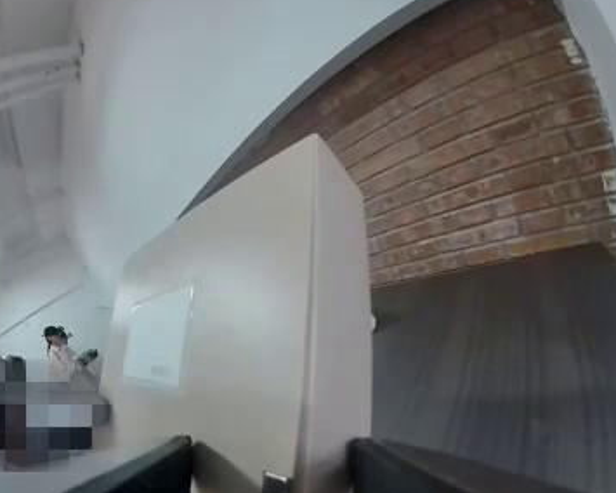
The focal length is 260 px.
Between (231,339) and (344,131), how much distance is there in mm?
852

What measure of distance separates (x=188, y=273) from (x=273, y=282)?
0.050 metres

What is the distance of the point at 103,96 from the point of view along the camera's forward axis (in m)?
1.253

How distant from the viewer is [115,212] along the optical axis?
5.893 feet

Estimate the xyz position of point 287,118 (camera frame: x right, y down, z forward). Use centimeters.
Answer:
(-6.4, -44.9, 91.7)

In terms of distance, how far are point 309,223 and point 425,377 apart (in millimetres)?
459

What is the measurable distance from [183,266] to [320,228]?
0.071 m

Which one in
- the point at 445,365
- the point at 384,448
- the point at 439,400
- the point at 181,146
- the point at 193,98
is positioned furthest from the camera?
the point at 181,146

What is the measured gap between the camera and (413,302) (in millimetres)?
715

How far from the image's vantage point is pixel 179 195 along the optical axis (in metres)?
1.217

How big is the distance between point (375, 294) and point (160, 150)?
1157mm

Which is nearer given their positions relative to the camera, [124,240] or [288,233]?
[288,233]

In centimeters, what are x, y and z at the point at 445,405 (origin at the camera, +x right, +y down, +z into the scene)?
(22.6, 23.6, 34.5)

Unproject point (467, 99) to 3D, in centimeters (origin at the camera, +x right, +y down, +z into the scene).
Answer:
(40.3, -38.5, 61.4)

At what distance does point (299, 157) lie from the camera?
0.118m

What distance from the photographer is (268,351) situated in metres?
0.082

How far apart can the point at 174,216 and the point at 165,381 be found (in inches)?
55.15

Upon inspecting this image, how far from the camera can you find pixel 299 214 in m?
0.104

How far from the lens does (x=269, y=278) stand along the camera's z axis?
96 mm

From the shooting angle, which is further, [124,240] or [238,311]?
[124,240]

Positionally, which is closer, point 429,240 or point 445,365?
point 445,365

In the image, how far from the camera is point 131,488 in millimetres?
36

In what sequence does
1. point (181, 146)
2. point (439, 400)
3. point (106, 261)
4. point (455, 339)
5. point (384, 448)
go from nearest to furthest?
1. point (384, 448)
2. point (439, 400)
3. point (455, 339)
4. point (181, 146)
5. point (106, 261)
